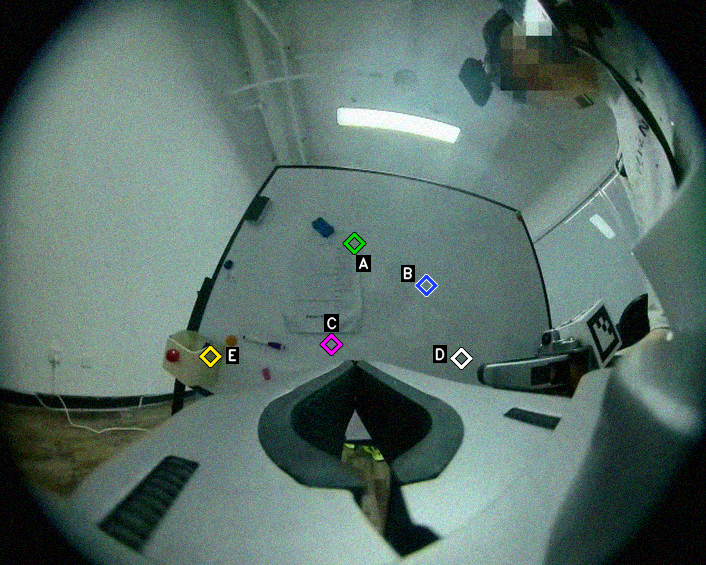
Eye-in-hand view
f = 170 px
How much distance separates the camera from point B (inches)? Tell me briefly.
That's 18.0 inches.
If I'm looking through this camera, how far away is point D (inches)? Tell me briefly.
Estimated at 15.1 inches.
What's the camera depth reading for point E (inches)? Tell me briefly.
13.0 inches from the camera.
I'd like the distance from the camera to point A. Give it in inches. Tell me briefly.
Roughly 19.7 inches from the viewpoint.
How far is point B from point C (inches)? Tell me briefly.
That's roughly 11.9 inches.
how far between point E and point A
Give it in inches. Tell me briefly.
Somewhere around 19.7 inches.
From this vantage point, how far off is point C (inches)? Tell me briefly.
15.6 inches, roughly.
